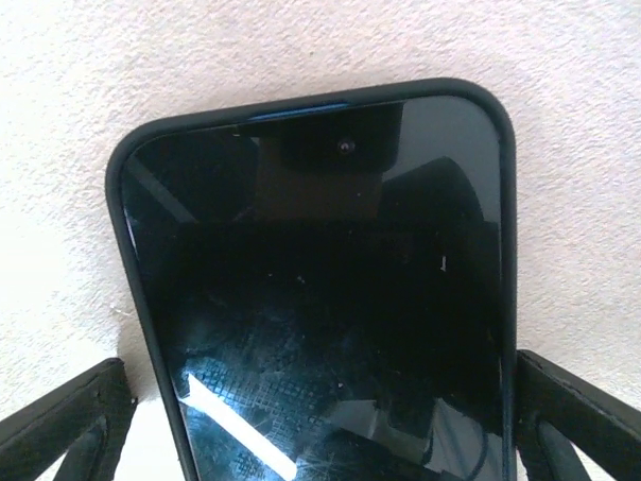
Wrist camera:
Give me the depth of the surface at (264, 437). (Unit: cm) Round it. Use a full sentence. Measured from the camera, the surface at (264, 437) is 9 centimeters away.
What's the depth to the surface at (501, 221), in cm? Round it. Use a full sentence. The depth of the surface at (501, 221) is 8 centimeters.
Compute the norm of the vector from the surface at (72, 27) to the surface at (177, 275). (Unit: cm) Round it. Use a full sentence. From the surface at (72, 27) to the surface at (177, 275) it is 5 centimeters.
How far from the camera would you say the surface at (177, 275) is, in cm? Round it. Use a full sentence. Along the camera's viewing axis, the surface at (177, 275) is 8 centimeters out.
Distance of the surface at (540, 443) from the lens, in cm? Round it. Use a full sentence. Relative to the camera, the surface at (540, 443) sits at a depth of 8 centimeters.
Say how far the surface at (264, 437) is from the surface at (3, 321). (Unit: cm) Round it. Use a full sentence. The distance of the surface at (264, 437) from the surface at (3, 321) is about 7 centimeters.
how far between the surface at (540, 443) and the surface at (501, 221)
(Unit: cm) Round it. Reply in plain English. Straight-line distance, the surface at (540, 443) to the surface at (501, 221): 5 centimeters.
